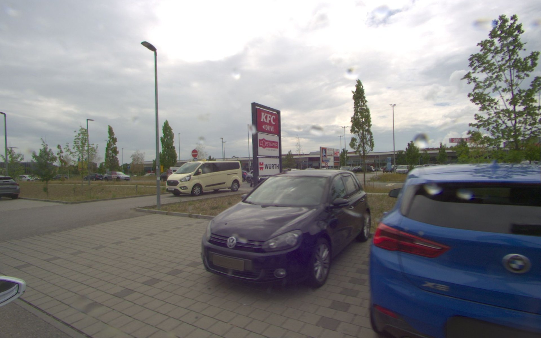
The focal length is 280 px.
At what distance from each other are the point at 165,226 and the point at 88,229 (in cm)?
196

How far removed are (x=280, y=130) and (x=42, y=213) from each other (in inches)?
429

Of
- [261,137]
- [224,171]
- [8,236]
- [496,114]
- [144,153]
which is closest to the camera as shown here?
[8,236]

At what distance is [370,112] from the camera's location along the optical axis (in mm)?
17871

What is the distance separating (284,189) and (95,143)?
2276 centimetres

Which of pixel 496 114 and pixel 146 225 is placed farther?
pixel 496 114

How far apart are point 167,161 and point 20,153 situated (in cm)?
1611

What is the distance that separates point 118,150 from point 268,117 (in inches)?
1176

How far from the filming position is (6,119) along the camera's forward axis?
805 inches

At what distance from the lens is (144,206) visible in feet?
38.7

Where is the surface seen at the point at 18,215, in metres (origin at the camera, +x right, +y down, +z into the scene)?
(-9.06, 1.42, 9.91)

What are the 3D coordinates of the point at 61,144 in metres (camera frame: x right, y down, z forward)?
(-31.77, -4.40, 41.89)

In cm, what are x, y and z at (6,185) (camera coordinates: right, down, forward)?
(-1590, 68, 1661)

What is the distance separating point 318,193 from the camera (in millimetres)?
6246

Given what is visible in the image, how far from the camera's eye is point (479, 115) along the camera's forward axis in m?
9.12

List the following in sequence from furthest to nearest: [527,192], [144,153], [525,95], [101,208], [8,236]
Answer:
[144,153] → [101,208] → [525,95] → [8,236] → [527,192]

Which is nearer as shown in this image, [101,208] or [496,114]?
[496,114]

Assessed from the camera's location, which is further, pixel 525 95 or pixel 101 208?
pixel 101 208

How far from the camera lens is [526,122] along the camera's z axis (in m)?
7.61

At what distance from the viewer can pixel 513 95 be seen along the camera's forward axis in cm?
800

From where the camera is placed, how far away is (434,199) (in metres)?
1.99

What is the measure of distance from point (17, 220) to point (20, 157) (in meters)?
29.0

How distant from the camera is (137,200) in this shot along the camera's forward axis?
14033 mm
